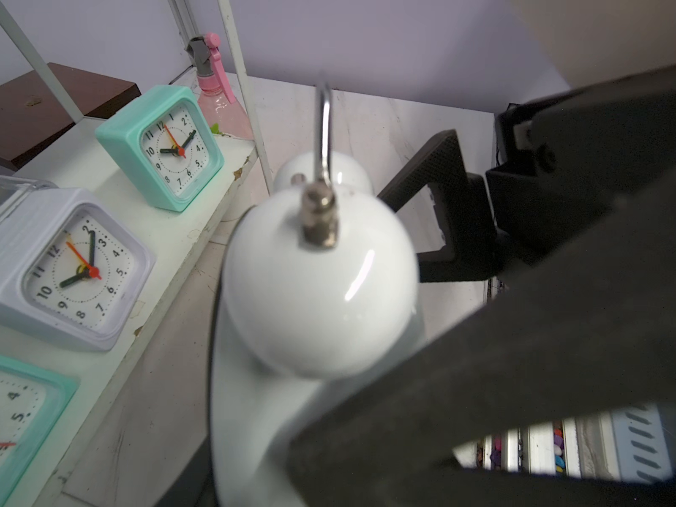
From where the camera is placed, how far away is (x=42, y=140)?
264 mm

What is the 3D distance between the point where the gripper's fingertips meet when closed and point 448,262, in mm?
83

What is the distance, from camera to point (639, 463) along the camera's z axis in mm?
260

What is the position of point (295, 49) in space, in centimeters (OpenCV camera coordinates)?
(-9.4, -42.5, 62.6)

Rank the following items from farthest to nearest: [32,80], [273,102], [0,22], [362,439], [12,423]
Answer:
1. [273,102]
2. [32,80]
3. [0,22]
4. [12,423]
5. [362,439]

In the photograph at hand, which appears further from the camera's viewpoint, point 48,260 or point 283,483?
point 48,260

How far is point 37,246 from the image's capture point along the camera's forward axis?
0.386 feet

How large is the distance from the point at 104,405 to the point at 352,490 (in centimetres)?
16.3

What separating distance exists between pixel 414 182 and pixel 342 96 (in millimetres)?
566

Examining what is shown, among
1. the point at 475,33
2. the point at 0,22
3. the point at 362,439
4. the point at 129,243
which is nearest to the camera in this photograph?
the point at 362,439

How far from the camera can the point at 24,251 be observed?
4.53 inches

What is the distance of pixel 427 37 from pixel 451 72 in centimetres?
7.9

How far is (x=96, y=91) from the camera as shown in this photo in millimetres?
316

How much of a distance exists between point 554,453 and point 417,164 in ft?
0.98

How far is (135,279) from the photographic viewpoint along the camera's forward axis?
0.17m

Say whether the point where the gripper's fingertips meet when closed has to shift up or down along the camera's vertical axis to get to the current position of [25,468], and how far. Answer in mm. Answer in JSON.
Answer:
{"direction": "down", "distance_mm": 42}

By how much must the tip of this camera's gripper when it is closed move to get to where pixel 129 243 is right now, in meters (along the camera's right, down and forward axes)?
(-0.122, -0.055, 0.071)

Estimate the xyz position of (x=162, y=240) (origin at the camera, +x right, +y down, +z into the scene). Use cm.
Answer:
(-12.3, -0.9, 19.6)

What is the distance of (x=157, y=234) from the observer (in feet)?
0.65

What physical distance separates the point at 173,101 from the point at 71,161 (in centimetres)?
14.7

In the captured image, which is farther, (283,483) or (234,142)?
(234,142)

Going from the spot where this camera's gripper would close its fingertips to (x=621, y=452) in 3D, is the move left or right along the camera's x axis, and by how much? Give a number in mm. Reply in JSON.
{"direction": "right", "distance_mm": 256}

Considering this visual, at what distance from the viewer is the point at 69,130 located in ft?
0.90

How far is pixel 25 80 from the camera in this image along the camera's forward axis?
331mm

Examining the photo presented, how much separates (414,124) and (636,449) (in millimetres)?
502

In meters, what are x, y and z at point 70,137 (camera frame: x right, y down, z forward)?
(-0.260, -0.106, 0.267)

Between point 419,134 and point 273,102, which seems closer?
point 419,134
